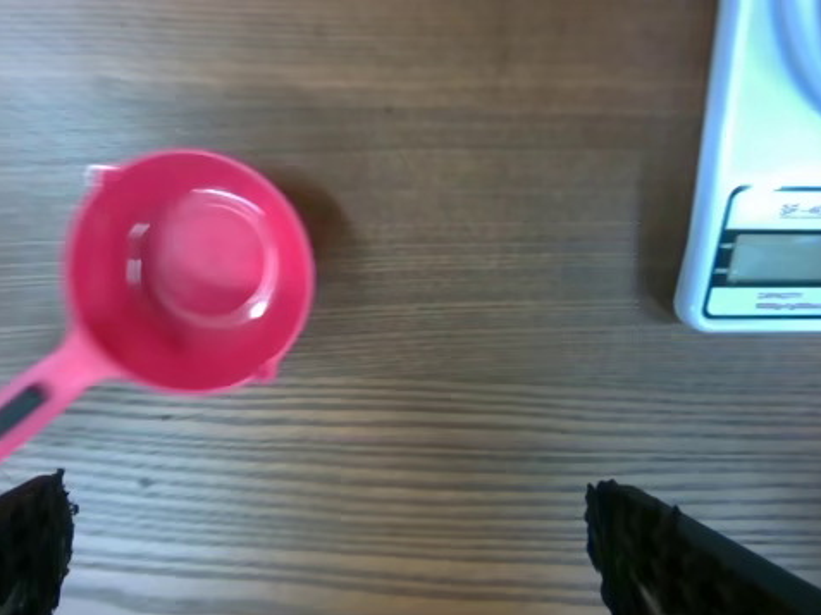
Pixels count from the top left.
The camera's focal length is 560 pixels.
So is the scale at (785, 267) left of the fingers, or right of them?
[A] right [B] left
[A] right
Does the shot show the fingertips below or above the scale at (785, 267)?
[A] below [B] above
[A] below
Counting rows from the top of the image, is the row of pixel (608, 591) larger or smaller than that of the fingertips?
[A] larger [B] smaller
[A] larger
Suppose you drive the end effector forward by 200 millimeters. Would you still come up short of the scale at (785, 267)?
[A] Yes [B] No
[B] No
